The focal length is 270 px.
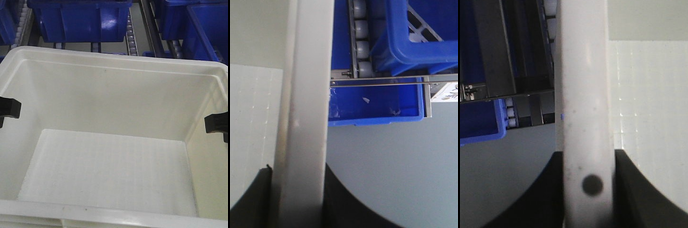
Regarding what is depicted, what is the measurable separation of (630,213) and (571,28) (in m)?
0.063

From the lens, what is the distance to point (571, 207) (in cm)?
7.6

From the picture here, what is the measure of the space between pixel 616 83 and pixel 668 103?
0.214 feet

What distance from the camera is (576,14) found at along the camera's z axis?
0.095m

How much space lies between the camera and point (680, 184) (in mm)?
297

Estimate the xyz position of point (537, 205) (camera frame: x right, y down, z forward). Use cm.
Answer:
(-1.0, 2.5, 7.7)

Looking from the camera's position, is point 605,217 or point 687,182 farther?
point 687,182

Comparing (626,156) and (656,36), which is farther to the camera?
(656,36)

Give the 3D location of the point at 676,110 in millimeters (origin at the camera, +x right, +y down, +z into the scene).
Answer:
(119, -4, 307)

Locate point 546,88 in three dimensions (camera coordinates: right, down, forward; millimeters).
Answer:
(-40, -38, 397)

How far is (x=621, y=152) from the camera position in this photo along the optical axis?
0.110 metres

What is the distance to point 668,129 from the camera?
0.996ft

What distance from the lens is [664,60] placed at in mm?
309

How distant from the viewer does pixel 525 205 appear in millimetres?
79

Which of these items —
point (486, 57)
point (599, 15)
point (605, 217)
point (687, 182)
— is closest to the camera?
point (605, 217)

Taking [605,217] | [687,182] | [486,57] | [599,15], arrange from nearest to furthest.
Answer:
[605,217] → [599,15] → [687,182] → [486,57]

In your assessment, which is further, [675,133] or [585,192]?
[675,133]

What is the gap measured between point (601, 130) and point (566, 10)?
0.147 feet

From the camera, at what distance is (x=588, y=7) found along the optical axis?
0.095 m

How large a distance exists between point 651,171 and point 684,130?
6.1 centimetres

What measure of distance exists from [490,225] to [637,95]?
0.840 ft

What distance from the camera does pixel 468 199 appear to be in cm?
105.7

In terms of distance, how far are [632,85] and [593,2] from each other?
21.6 centimetres
